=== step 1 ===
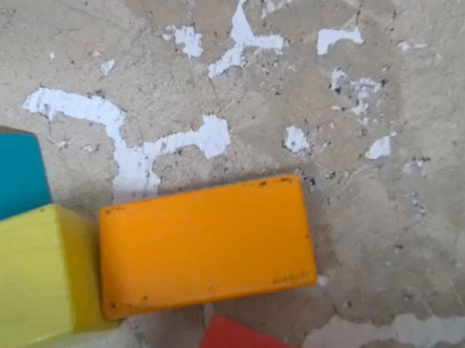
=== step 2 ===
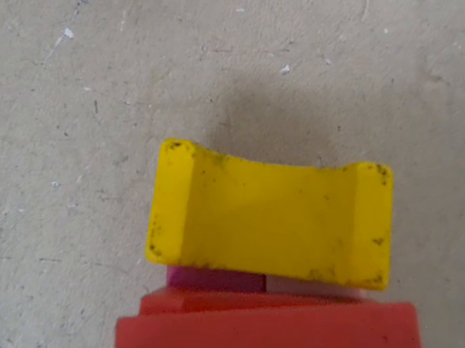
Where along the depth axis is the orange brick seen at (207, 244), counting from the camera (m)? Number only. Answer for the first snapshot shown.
0.124
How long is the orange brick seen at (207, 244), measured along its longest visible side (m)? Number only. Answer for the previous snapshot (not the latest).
0.057
